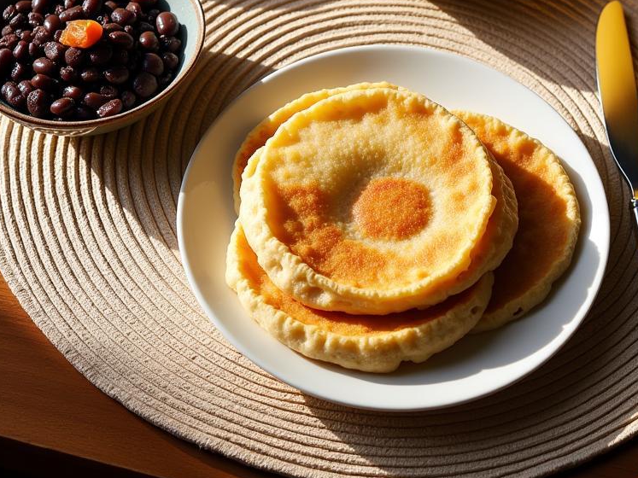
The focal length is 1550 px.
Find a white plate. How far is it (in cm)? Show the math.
Location: (468, 352)
Edge pixels: (184, 182), (601, 279)
Apparent size = sqrt((601 - 184)**2 + (279 - 182)**2) = 428 px
Physical size ~ 19.6 cm
Depth = focal length * physical size / apparent size = 1550 * 19.6 / 428 = 71.0 cm
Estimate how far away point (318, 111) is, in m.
0.728
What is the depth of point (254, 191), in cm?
70.0
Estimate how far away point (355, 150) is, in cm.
71.6
